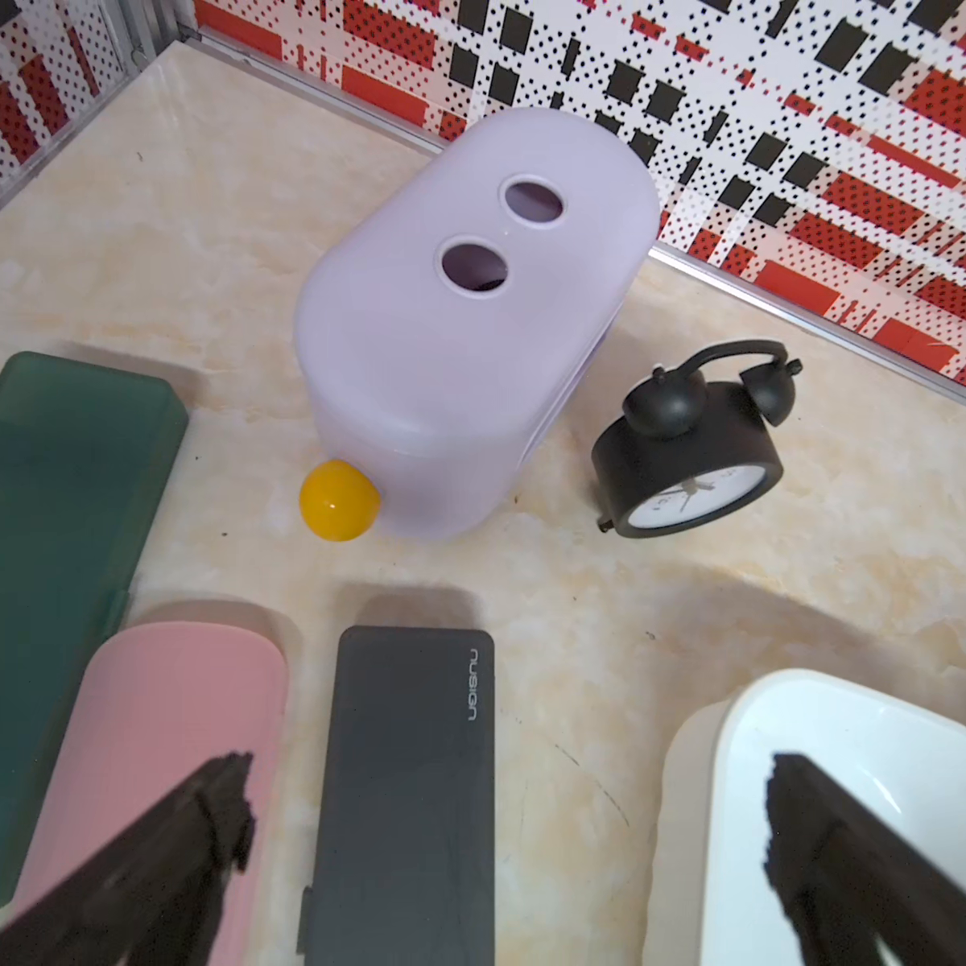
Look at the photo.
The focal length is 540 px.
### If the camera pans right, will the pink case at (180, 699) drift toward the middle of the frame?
no

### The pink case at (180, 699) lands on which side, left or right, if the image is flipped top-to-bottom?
left

